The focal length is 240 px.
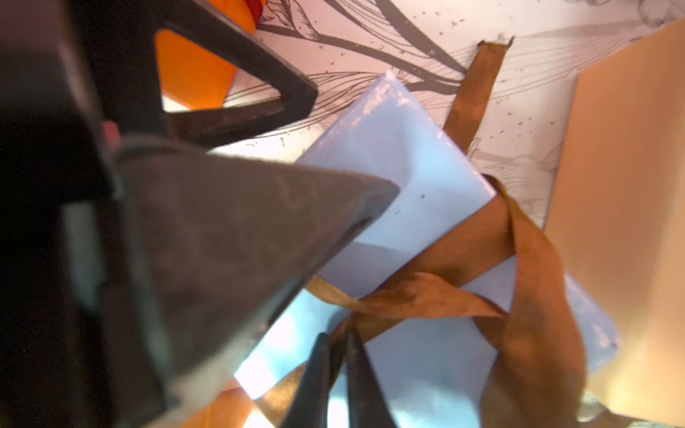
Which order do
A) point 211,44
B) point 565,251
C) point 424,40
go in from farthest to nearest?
1. point 424,40
2. point 565,251
3. point 211,44

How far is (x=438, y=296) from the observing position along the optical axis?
7.9cm

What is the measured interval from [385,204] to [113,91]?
84 mm

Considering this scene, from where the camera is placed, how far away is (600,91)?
0.448 feet

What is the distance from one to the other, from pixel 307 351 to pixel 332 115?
13.7cm

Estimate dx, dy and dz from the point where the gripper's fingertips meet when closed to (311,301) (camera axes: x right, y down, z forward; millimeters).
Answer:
(-10, -17, 0)

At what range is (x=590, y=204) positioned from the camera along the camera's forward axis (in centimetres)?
13.0

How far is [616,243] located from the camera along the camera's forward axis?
0.114m

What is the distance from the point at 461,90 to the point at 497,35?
0.131ft

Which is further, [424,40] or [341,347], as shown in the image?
[424,40]

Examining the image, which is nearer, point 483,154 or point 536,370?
point 536,370

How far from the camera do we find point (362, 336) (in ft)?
0.305

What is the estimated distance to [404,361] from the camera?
0.303 feet

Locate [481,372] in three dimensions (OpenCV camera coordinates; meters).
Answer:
(0.054, 0.056, 0.088)

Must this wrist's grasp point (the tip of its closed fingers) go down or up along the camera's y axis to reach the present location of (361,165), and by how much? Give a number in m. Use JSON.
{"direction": "up", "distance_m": 0.066}

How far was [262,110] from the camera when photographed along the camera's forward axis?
10.3 centimetres

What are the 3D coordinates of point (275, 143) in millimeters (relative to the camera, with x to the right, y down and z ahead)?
(-44, -45, 174)

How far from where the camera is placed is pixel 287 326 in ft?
0.319

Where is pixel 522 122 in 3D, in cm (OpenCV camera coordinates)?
(12.4, -5.4, 16.0)

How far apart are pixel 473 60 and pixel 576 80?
0.217 ft

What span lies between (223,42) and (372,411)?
0.107 metres

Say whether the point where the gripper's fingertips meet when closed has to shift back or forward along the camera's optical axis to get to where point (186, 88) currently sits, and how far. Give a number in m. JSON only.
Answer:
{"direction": "forward", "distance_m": 0.045}

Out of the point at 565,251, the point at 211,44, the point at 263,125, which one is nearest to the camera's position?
the point at 211,44

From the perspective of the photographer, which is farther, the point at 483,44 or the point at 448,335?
the point at 483,44

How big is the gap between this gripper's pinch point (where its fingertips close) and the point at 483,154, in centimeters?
14.7

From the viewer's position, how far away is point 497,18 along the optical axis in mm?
158

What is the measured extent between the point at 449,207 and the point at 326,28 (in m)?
0.149
